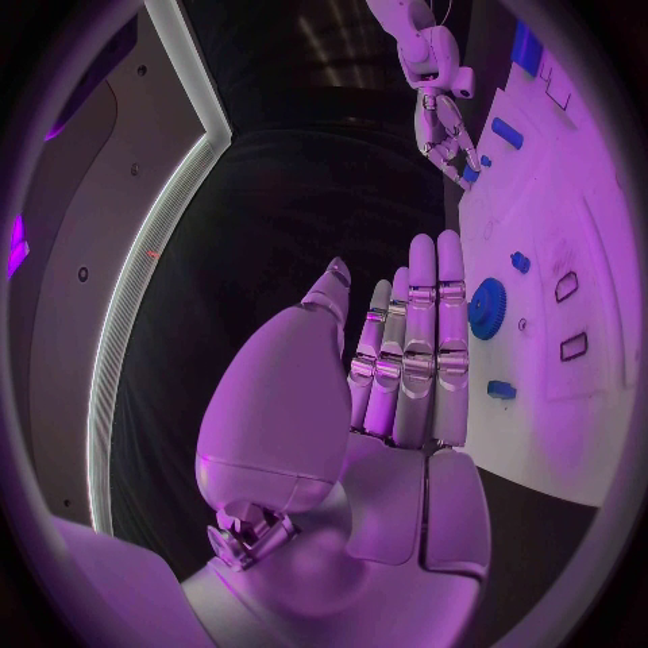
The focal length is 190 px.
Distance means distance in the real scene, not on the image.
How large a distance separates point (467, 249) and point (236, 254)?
782 millimetres

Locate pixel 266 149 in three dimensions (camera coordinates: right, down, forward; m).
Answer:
(-0.365, -0.846, 0.871)

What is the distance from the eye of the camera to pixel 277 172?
0.797 meters

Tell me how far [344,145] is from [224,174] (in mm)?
730

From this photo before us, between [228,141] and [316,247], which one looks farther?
[228,141]

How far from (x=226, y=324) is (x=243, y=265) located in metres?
0.204

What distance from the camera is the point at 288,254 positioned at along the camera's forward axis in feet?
2.199

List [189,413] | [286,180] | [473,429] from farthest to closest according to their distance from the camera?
[286,180] → [189,413] → [473,429]

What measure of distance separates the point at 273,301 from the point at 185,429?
1.753 feet

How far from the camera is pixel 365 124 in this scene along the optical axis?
0.805 meters

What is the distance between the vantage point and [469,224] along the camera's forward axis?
262 millimetres

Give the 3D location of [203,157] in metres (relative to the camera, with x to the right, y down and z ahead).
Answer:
(-0.914, -0.992, 0.944)

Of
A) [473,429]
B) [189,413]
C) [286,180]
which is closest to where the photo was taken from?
[473,429]

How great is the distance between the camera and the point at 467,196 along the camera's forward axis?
0.268 metres

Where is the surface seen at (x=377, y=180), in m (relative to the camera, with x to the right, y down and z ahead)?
(0.222, -0.524, 0.712)

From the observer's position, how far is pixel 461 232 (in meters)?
0.299

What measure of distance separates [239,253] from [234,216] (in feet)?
0.672

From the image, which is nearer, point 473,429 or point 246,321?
point 473,429

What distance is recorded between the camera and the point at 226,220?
0.768 metres

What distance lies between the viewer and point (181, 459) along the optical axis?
504 millimetres

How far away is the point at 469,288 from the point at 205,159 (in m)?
1.626

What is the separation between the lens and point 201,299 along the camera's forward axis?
67.5 cm
